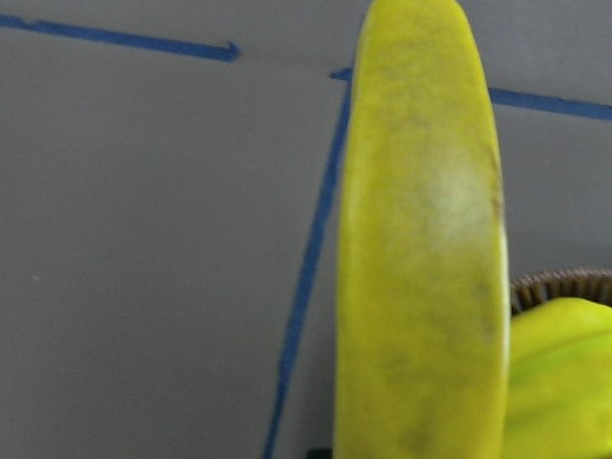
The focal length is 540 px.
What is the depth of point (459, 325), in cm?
10.5
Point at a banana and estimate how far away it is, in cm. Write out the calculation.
Location: (421, 254)
Edge pixels: (340, 226), (504, 229)
Span in pixels = √((504 - 340)² + (229 - 226)²) = 164 px
True span ≈ 3.4 cm
Distance from the camera = focal length · true span / span in pixels = 540 · 3.4 / 164 = 11.2 cm
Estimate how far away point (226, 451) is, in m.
0.32
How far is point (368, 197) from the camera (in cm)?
11.5
